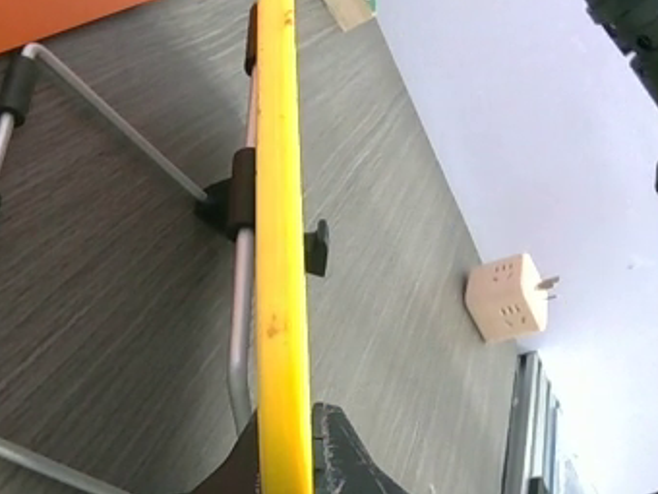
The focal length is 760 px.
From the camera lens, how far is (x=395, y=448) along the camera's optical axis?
0.452m

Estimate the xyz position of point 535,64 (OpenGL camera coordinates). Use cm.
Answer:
(19.9, 17.4, -75.4)

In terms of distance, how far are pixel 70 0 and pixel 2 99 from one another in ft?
0.227

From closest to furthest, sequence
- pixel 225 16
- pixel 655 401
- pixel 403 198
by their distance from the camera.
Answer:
1. pixel 225 16
2. pixel 403 198
3. pixel 655 401

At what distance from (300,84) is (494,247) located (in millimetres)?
393

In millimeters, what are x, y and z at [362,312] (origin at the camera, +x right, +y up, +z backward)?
(21, -42, -479)

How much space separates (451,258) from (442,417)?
0.637 ft

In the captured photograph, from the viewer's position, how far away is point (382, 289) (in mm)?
519

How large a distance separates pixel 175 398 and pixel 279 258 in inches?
8.05

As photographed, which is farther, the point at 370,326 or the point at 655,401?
the point at 655,401

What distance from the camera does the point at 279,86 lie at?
0.117m

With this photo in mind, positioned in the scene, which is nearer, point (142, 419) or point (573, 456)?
point (142, 419)

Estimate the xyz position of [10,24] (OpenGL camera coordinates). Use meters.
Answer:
(-0.113, 0.078, -0.275)

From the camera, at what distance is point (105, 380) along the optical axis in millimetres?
260

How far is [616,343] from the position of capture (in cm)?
84.8

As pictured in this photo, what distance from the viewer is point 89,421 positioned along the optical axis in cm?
24.7

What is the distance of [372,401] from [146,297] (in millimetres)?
193

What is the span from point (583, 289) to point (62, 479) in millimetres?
702

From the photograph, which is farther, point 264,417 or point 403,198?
point 403,198

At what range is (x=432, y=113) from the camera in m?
0.797

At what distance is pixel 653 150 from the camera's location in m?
0.754

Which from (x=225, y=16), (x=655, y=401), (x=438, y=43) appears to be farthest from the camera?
(x=655, y=401)

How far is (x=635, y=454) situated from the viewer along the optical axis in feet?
2.948
